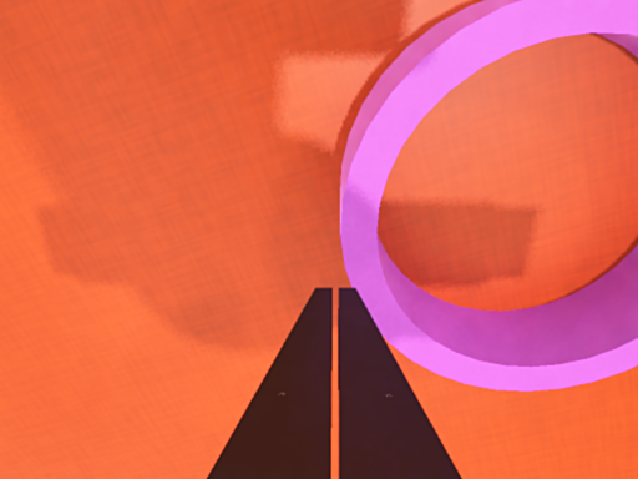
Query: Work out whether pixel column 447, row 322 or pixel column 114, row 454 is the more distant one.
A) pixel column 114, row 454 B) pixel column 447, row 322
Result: A
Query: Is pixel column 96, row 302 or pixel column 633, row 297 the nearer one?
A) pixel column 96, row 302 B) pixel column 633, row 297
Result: B
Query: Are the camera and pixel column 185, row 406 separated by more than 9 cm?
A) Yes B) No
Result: A
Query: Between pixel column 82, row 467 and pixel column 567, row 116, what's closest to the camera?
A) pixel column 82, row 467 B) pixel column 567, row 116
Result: B
